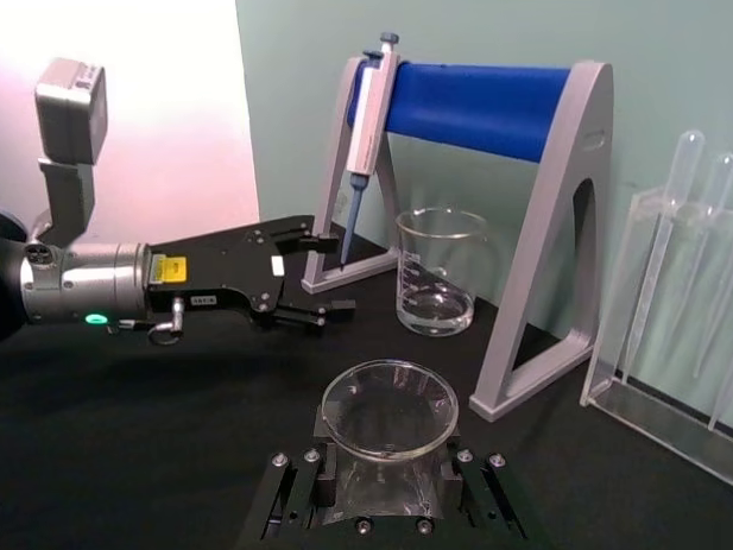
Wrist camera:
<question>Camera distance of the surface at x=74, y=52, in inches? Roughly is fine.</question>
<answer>33</answer>
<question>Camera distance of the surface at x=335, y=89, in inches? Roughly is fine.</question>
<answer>29</answer>
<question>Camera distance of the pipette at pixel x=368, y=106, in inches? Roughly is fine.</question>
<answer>18</answer>
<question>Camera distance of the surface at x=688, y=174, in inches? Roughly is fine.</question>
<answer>12</answer>
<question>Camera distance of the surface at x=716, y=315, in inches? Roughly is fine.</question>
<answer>14</answer>
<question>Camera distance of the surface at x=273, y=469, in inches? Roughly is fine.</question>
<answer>6</answer>
